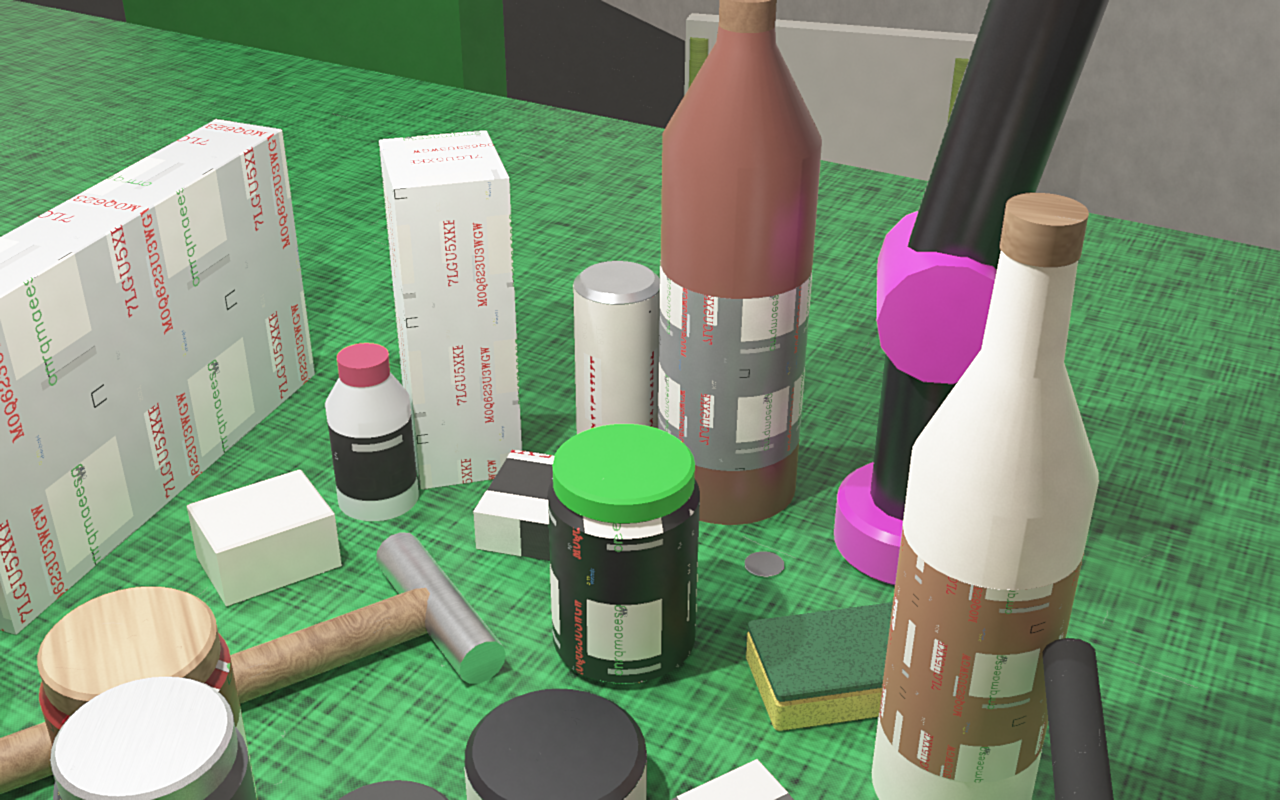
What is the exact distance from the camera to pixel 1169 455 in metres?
0.929

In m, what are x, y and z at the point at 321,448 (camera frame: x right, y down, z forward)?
(-0.211, 0.032, 0.931)

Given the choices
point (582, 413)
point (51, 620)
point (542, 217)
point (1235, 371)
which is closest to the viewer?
point (51, 620)

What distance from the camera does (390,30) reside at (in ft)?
5.909

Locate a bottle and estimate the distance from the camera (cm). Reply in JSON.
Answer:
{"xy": [738, 269], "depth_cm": 77.1}

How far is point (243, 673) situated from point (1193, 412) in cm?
65.3

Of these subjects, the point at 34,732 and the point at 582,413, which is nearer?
the point at 34,732

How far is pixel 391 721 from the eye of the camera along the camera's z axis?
2.351 ft

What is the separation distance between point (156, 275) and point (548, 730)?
369 mm

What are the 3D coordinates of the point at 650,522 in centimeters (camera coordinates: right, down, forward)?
(0.5, 6.0, 68.8)

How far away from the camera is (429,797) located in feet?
1.796

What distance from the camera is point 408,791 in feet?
1.805

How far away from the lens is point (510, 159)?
136.7cm

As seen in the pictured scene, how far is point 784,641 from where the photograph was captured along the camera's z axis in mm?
731

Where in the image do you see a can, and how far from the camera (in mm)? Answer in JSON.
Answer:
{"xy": [617, 345], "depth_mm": 844}

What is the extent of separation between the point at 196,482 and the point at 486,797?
1.191 feet

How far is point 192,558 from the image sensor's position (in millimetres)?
830

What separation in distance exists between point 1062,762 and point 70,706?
39.0cm

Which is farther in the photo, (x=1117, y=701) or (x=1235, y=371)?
(x=1235, y=371)
